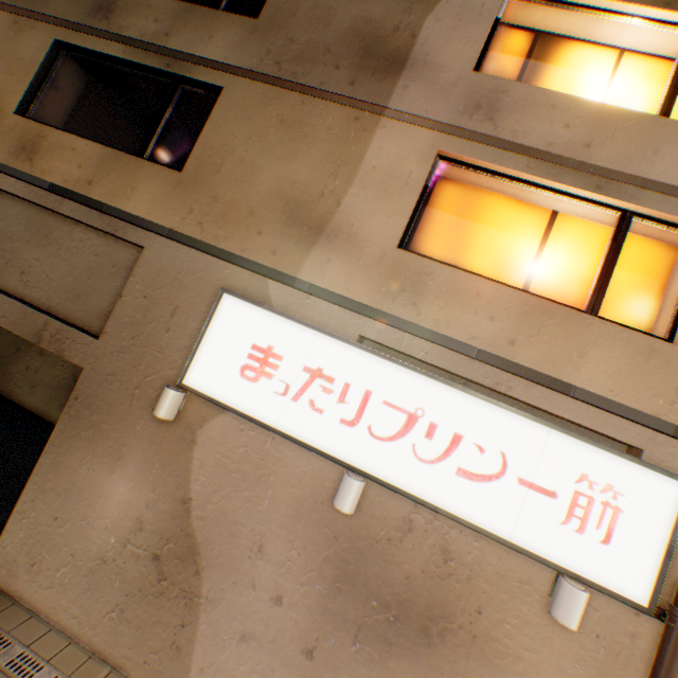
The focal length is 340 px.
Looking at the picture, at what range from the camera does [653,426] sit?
4.12 m

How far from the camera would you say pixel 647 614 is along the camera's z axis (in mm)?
3855

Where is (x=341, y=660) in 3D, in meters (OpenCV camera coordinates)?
(0.03, 3.98, 4.20)

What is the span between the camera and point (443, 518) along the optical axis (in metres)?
4.29

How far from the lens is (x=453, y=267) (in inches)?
191

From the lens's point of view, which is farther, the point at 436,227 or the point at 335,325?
the point at 436,227

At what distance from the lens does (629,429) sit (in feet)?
13.6

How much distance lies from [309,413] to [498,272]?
3555 mm

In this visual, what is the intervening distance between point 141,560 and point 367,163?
6582 millimetres

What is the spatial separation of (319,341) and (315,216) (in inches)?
77.4

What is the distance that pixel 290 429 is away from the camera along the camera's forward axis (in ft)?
14.7

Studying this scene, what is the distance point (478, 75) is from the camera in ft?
16.8

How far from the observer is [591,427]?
166 inches

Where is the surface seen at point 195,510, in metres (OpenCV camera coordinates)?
(-2.00, 2.38, 4.72)

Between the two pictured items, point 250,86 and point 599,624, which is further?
point 250,86

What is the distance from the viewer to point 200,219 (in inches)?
212

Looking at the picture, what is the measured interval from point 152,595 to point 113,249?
5368 mm

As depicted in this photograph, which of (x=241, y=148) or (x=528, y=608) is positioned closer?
(x=528, y=608)

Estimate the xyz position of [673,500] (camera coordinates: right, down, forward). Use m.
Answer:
(3.74, 1.81, 3.79)

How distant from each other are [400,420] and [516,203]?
388cm

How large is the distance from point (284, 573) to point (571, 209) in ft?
21.5
